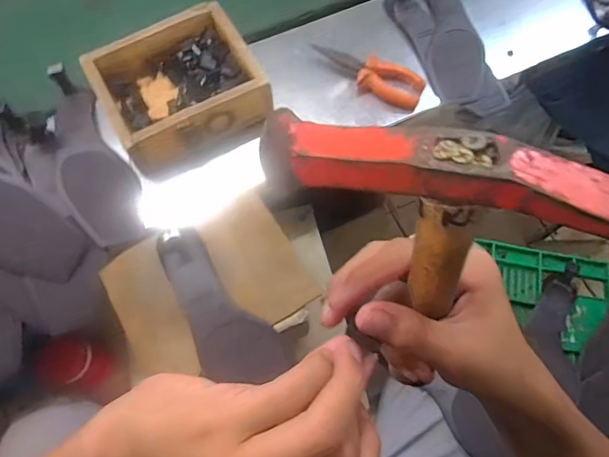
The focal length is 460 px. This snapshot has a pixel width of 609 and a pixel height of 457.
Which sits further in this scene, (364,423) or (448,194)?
(364,423)

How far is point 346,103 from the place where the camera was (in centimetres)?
59.4

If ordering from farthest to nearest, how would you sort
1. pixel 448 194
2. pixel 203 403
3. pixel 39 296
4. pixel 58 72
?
pixel 58 72
pixel 39 296
pixel 203 403
pixel 448 194

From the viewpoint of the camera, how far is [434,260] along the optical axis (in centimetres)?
20.3

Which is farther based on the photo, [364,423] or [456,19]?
[456,19]

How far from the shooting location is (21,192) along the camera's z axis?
0.49 metres

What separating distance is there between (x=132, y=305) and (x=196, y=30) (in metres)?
0.35

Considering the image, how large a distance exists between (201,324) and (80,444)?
0.694 ft

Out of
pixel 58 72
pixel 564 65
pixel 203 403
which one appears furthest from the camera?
pixel 564 65

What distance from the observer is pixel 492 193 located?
158mm

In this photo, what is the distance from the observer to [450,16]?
0.62 metres

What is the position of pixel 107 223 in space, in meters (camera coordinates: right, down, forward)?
(-0.224, -0.005, 0.520)

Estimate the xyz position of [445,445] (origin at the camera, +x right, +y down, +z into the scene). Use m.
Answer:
(0.159, 0.246, 0.518)

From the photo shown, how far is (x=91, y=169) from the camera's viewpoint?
1.759 feet

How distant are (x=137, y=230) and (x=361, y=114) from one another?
312 millimetres

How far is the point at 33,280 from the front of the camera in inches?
19.05

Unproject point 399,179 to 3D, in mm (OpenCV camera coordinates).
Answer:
(35, -18, 169)

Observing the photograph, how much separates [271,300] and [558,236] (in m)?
1.13

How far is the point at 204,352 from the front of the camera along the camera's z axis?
438 mm

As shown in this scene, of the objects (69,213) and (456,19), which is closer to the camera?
(69,213)

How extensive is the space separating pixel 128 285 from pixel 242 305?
12.1 cm

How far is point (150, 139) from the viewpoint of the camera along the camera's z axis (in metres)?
0.50

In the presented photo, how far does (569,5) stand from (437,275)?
67.3cm
